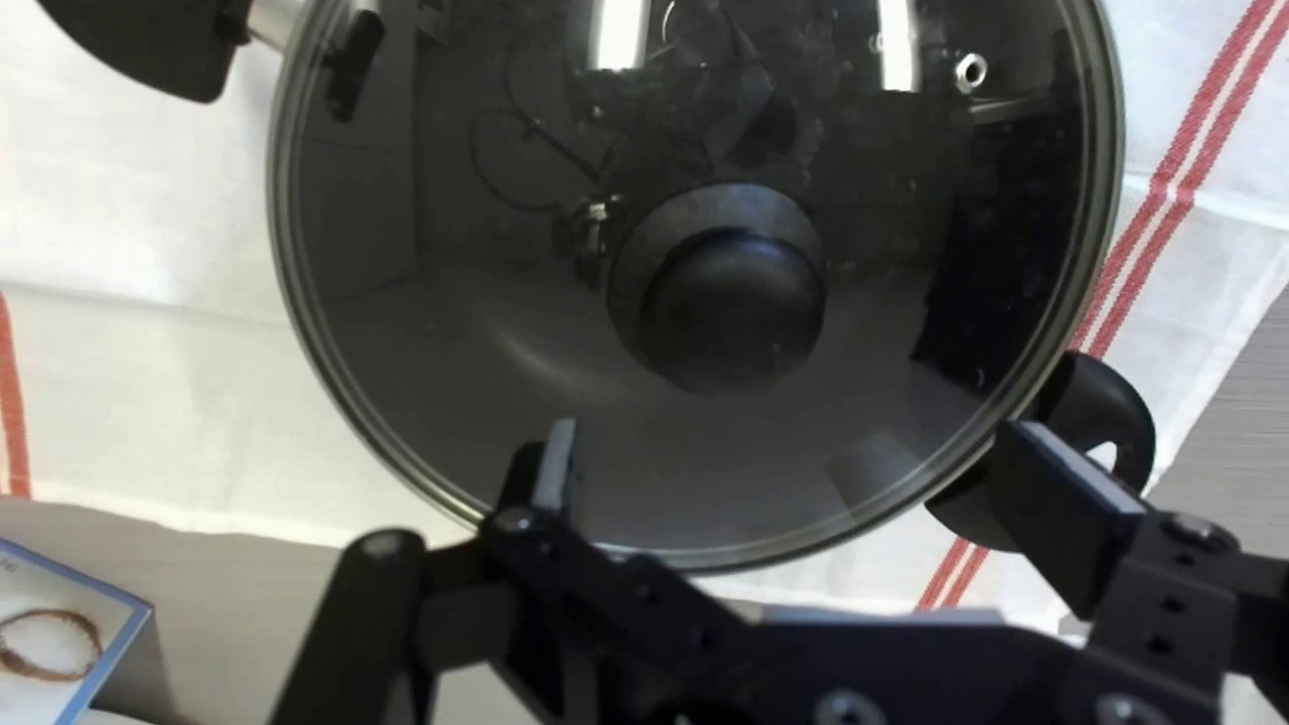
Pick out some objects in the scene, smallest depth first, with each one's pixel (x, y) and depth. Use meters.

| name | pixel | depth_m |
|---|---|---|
| white red-striped towel | [152, 367] | 0.349 |
| blue and white box | [63, 630] | 0.379 |

